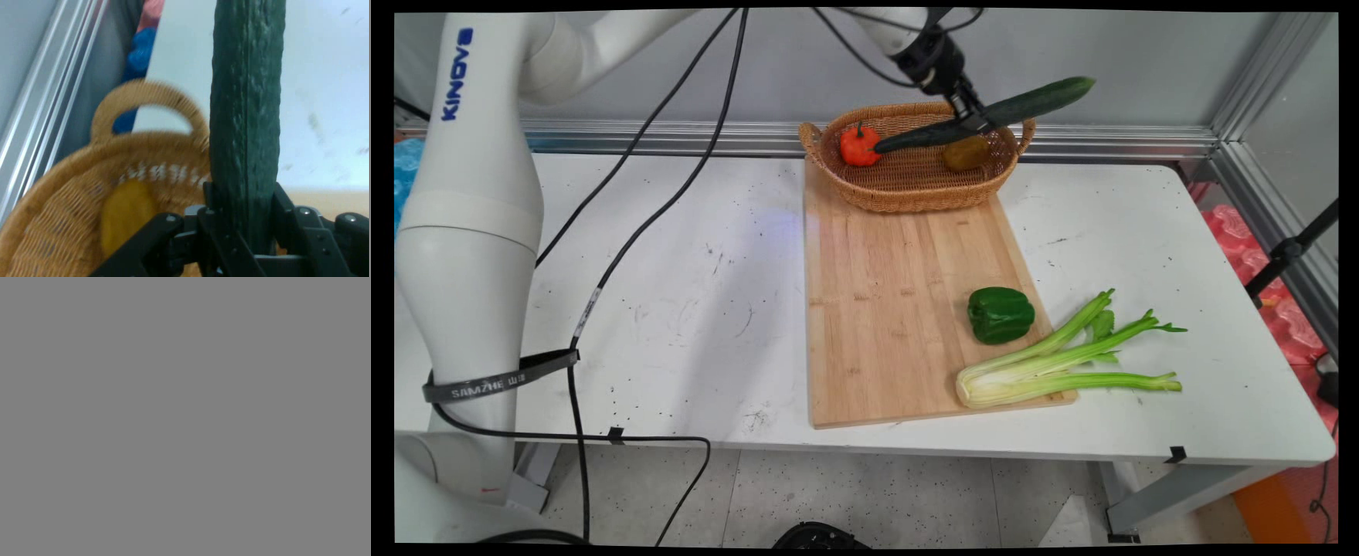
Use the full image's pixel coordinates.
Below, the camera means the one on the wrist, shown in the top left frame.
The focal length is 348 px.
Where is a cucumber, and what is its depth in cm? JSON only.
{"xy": [247, 115], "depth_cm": 13.8}
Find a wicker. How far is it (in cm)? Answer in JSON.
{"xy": [52, 231], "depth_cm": 33.8}
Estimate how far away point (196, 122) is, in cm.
33.8
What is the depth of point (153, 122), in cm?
42.9
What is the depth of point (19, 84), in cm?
43.4
